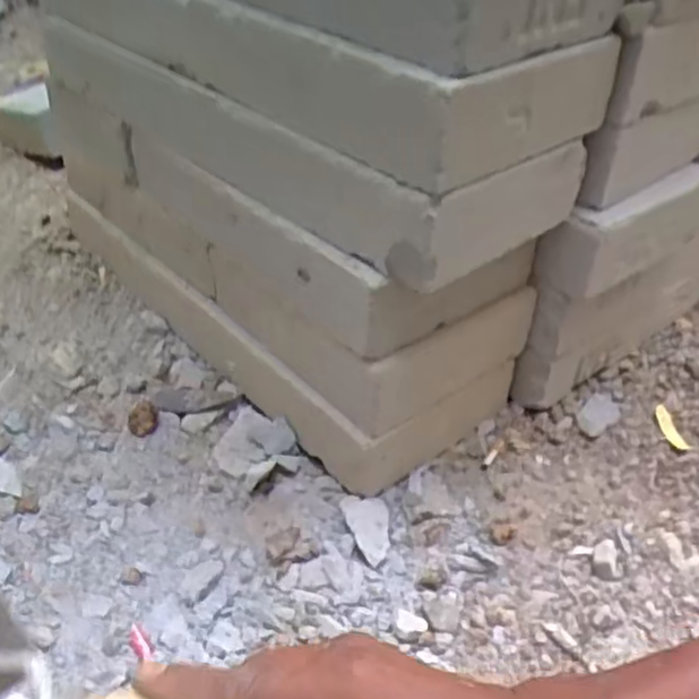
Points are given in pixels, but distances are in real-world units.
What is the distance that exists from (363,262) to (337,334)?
7.1 cm

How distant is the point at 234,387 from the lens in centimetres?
74.2

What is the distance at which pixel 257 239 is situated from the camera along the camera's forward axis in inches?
24.91

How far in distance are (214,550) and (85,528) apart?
112 millimetres

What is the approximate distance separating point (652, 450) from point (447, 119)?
0.458 m

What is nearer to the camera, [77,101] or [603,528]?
[603,528]

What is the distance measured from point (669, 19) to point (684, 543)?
0.433m

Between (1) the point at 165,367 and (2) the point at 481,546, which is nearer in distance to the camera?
(2) the point at 481,546

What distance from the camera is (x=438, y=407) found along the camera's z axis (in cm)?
65.0

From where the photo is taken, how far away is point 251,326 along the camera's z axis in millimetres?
695

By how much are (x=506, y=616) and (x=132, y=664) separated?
0.933 ft

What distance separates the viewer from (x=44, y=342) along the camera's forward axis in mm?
795

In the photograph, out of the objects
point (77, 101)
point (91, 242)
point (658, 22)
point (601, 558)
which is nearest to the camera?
point (658, 22)

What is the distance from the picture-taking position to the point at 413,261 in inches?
20.18

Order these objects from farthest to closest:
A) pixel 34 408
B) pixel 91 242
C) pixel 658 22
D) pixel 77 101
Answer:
1. pixel 91 242
2. pixel 77 101
3. pixel 34 408
4. pixel 658 22

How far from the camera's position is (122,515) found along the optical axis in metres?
0.637

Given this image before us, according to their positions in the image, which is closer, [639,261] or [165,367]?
[639,261]

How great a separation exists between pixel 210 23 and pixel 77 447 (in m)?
0.392

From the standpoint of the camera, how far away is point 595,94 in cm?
53.3

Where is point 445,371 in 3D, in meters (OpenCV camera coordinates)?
(0.084, 0.019, 0.644)

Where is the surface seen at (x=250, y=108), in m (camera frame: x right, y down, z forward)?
(-0.078, -0.190, 0.577)

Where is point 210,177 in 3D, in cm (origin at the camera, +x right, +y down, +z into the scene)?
(-12.1, -15.1, 64.0)

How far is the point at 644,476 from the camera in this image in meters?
0.717
